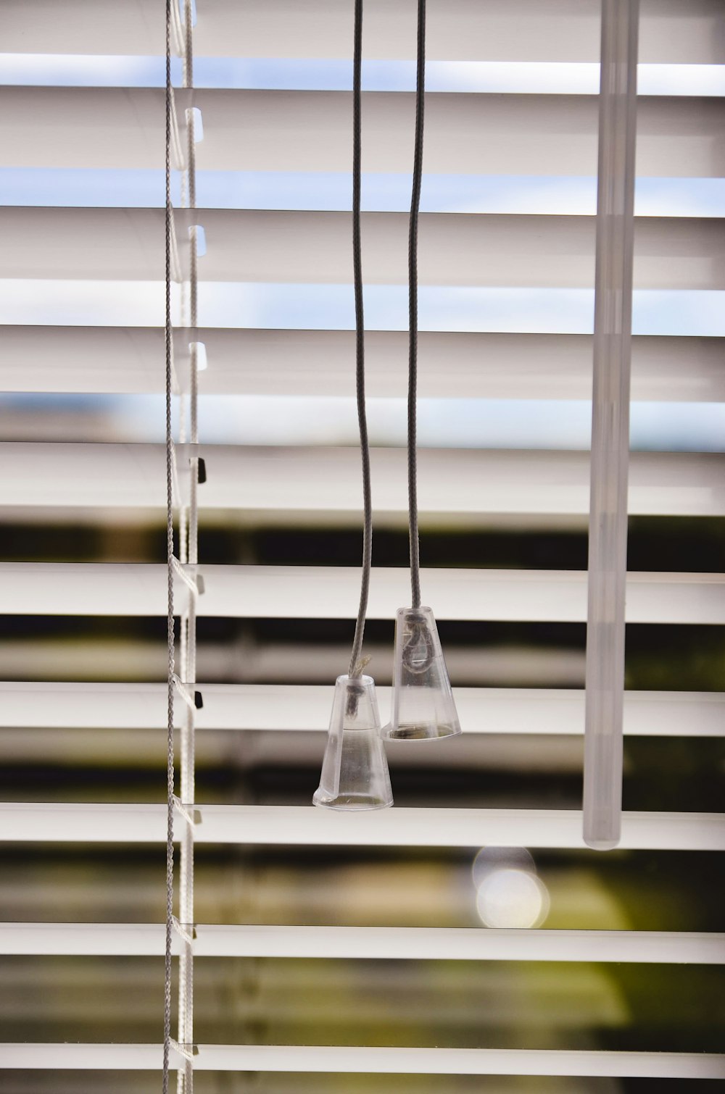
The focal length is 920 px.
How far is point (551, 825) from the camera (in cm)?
25.4
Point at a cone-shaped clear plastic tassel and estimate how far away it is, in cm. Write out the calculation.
Pixel: (354, 750)
Endpoints: (354, 808), (355, 679)
Size in the image = sqrt((355 - 354)^2 + (808 - 679)^2) = 129 px
Actual size: about 2.7 cm
Depth = focal length * actual size / size in the image = 920 * 2.7 / 129 = 19.3 cm
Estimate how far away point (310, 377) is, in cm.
25.0
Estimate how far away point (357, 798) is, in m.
0.192
